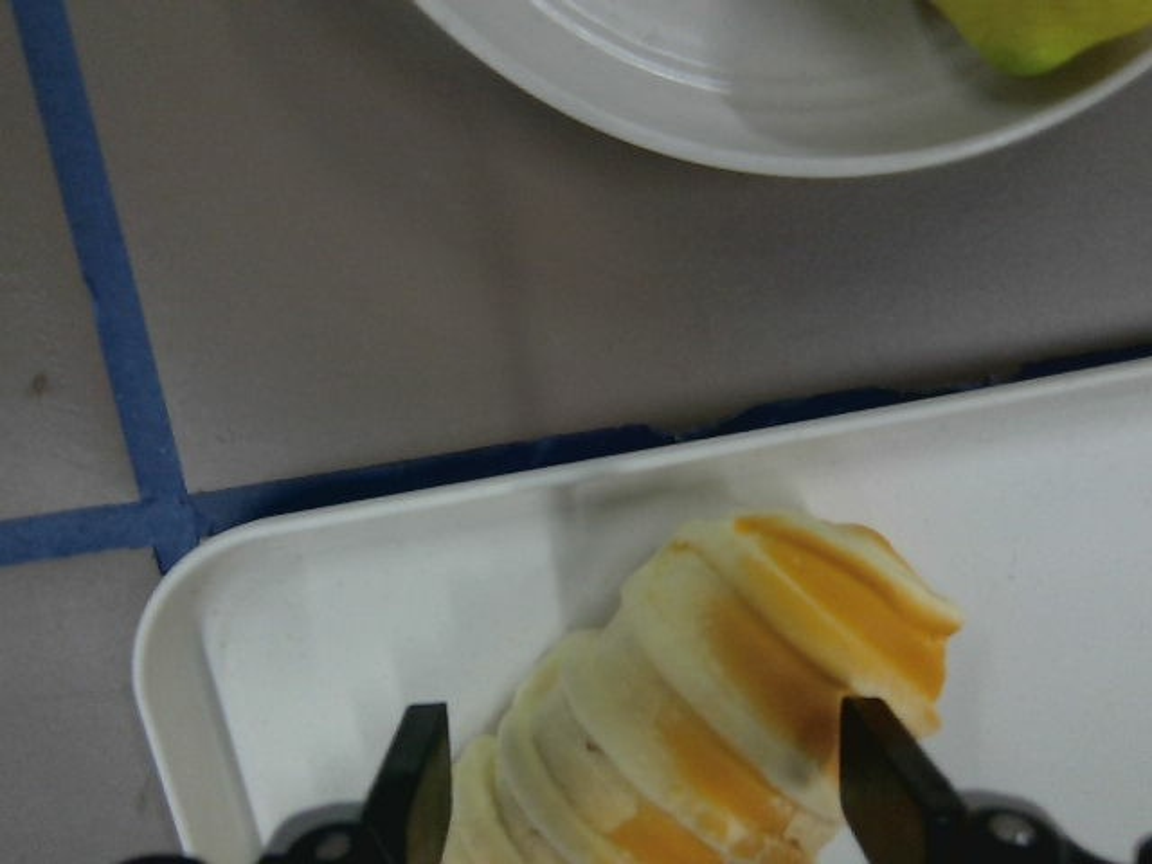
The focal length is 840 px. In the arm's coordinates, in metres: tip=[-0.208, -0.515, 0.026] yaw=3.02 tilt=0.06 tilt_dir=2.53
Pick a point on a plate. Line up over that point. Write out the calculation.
Plate: at (789, 89)
Spot straight below the gripper: (641, 735)
Offset right in the picture ≈ 0.031 m
Offset up in the picture ≈ 0.123 m
Picture right, in the arm's axes = (cos(yaw), sin(yaw)) = (cos(3.02), sin(3.02)) = (-0.993, 0.121)
Picture up, in the arm's axes = (-sin(yaw), cos(yaw)) = (-0.121, -0.993)
Move = offset right · picture right + offset up · picture up = 0.031 · (-0.993, 0.121) + 0.123 · (-0.121, -0.993) = (-0.046, -0.118) m
Target = tip + move = (-0.208, -0.515) + (-0.046, -0.118) = (-0.254, -0.633) m
Length of the move = √((-0.046)² + (-0.118)²) = 0.127 m
Lined up to begin with (within 0.02 m)? 0.127 ≥ 0.02, so no
